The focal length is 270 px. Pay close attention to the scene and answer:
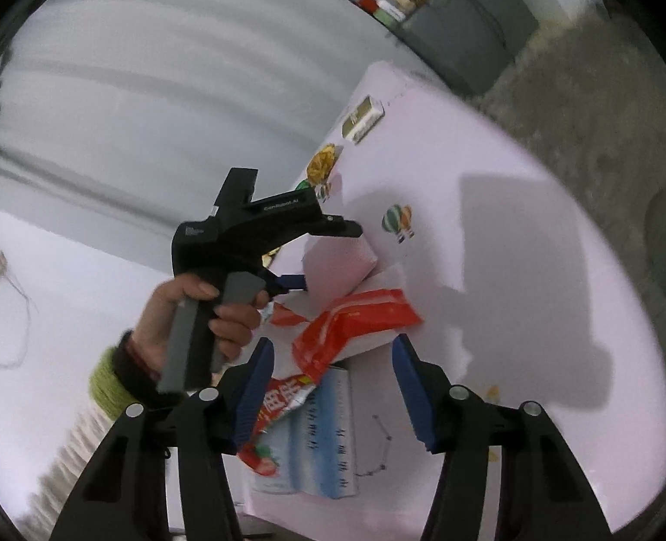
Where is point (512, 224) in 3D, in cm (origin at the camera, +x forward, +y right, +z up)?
(14.9, 12.2, 3.2)

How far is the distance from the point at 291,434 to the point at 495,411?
240 mm

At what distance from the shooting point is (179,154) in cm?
92.7

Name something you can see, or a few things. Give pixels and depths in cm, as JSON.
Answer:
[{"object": "sponge", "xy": [342, 264], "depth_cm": 26.7}, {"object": "red wrapper", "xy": [355, 320], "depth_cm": 19.4}, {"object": "blue-and-white book", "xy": [315, 442], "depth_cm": 20.5}, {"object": "strawberry wrapper", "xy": [277, 407], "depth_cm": 22.0}]

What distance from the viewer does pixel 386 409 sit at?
19.2 cm

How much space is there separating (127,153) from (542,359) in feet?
4.581

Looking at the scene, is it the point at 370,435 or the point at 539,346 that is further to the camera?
the point at 370,435

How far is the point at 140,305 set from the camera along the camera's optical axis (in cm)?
121.8

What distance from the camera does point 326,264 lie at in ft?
0.938

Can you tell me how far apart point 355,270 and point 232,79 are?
95.7 cm

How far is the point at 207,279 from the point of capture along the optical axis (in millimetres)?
196

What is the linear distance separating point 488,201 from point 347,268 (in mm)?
146

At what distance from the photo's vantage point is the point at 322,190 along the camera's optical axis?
44.7 cm

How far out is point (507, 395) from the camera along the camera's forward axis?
0.385 feet

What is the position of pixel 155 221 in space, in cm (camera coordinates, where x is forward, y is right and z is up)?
(115.1, -93.1, 26.2)

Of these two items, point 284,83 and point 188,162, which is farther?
point 188,162

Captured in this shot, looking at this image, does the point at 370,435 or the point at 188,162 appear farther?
the point at 188,162

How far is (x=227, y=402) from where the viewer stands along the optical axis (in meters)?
0.072
